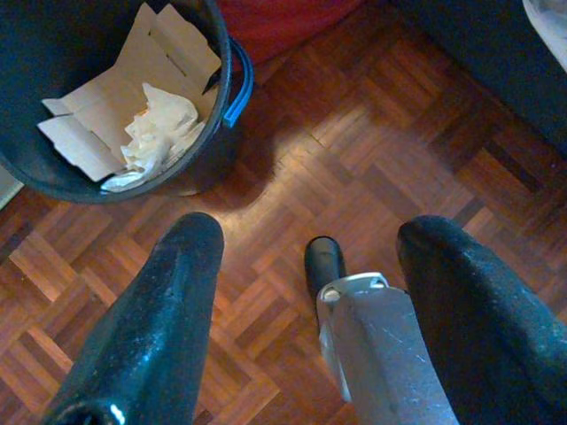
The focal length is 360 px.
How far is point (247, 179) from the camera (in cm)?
64.3
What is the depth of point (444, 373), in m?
0.079
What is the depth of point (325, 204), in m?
0.635
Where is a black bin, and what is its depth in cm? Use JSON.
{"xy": [36, 65], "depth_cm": 45.6}
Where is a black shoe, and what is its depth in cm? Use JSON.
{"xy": [323, 254], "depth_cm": 61.2}
